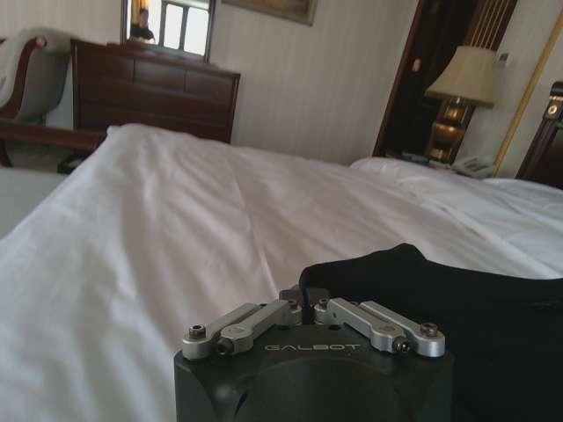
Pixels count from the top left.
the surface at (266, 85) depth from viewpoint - 320.9 cm.
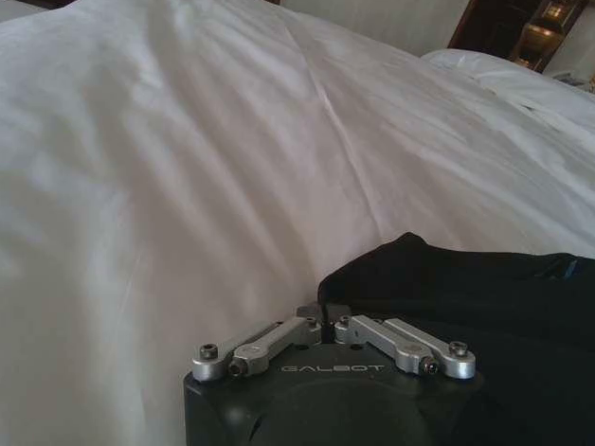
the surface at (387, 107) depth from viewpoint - 56.2 cm.
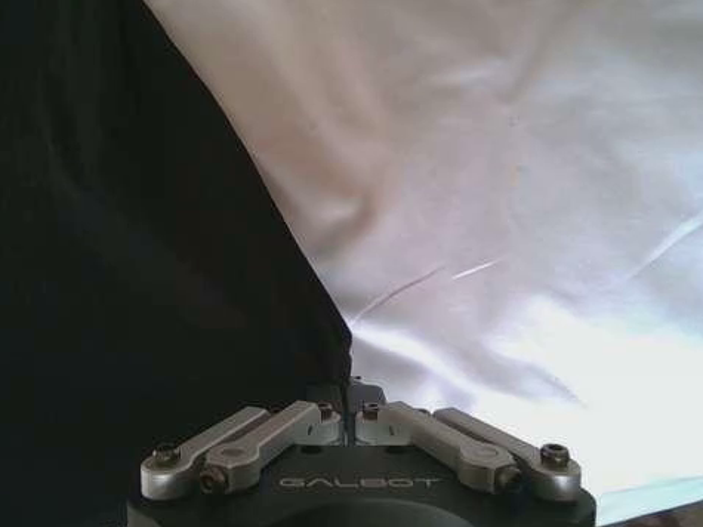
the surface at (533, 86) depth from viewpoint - 25.5 cm.
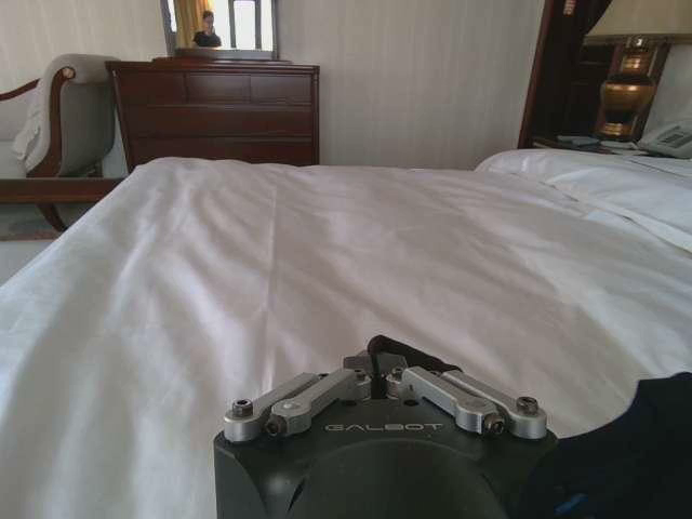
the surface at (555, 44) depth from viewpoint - 286.4 cm.
